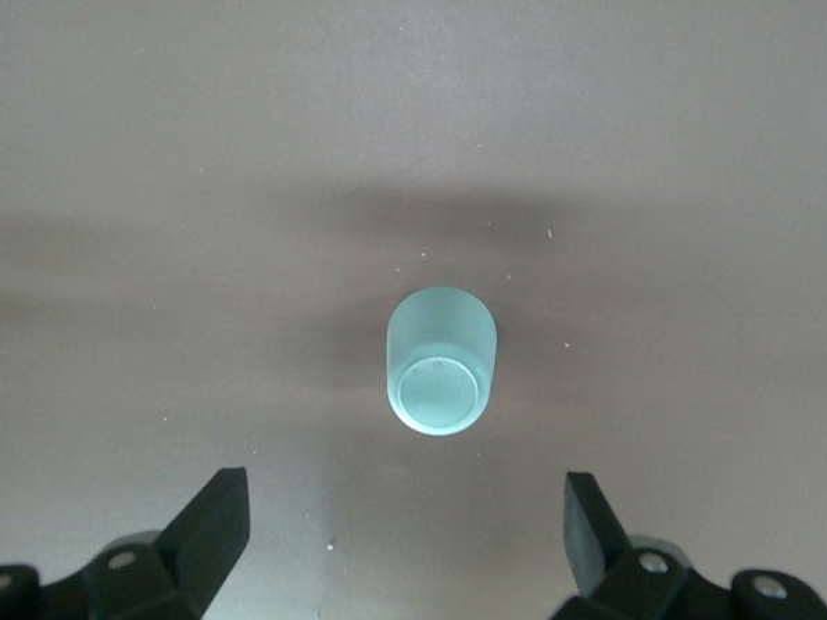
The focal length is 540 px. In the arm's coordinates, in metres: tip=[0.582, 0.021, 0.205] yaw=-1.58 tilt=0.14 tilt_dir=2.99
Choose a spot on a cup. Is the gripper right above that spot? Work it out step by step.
Cup: pixel (440, 362)
Where the gripper would land: (430, 333)
Offset right in the image ≈ 0.006 m
Offset up in the image ≈ -0.012 m
Image right, in the arm's axes = (cos(yaw), sin(yaw)) = (cos(-1.58), sin(-1.58)) = (-0.009, -1.000)
Image up, in the arm's axes = (-sin(yaw), cos(yaw)) = (1.000, -0.009)
Move = offset right * image right + offset up * image up = 0.006 * (-0.009, -1.000) + (-0.012) * (1.000, -0.009) = (-0.012, -0.006) m
Target = tip + move = (0.582, 0.021) + (-0.012, -0.006) = (0.570, 0.015) m
Length of the move = sqrt((-0.012)^2 + (-0.006)^2) = 0.013 m
Lined up (within 0.02 m)? 0.013 < 0.02, so yes
